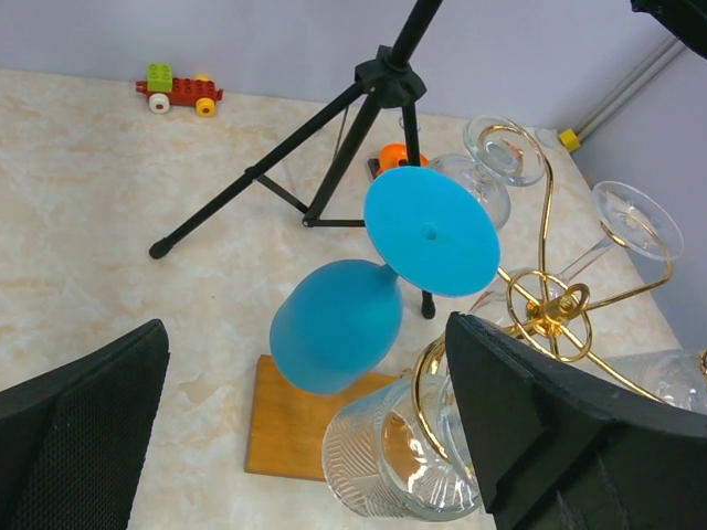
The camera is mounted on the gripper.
Query: If you ran a tape measure from the lens to each object, which of the tripod at column 388, row 80 or the blue goblet at column 430, row 226 would give the larger reading?
(A) the blue goblet (B) the tripod
Result: B
Query: If you crop this photo from the top edge downward, is the tripod at column 388, row 80 the last of the two to be cut away, compared with the blue goblet at column 430, row 226?
(A) yes (B) no
Result: B
Query: Were the two exactly the same model, which would appear tinier in this gripper's view, the blue goblet at column 430, row 226 or the tripod at column 388, row 80?
(A) the tripod (B) the blue goblet
Result: A
